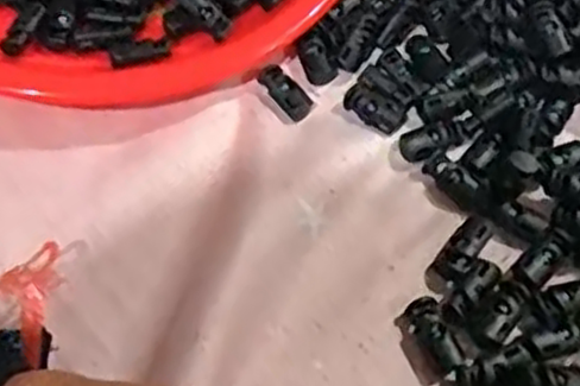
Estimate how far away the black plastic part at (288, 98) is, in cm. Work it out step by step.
Edges: (262, 69), (307, 117)
Physical size ≈ 2.9 cm
Size in pixels = sqrt((307 - 262)^2 + (117 - 69)^2) = 66 px
Focal length ≈ 830 px
Distance from the camera = focal length * physical size / size in pixels = 830 * 2.9 / 66 = 36.5 cm
